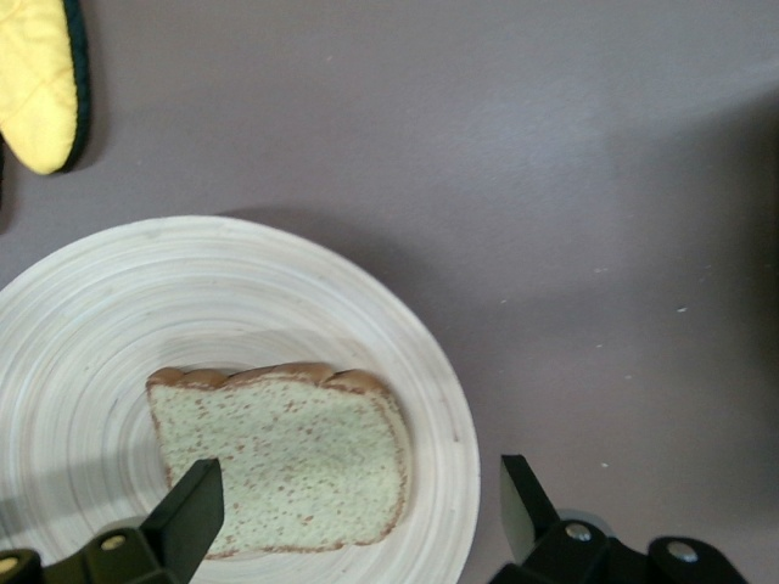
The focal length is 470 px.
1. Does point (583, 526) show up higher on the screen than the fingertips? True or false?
False.
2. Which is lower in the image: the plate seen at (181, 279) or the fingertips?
The fingertips.
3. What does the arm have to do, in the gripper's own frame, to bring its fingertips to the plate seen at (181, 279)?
Left: 10.1 cm; up: 5.7 cm; forward: 9.6 cm.
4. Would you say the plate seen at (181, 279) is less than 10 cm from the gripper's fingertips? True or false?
False.
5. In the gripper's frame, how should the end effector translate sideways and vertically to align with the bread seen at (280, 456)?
Left: 5.3 cm; down: 4.6 cm.
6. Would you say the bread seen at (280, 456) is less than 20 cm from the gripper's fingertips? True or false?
True.
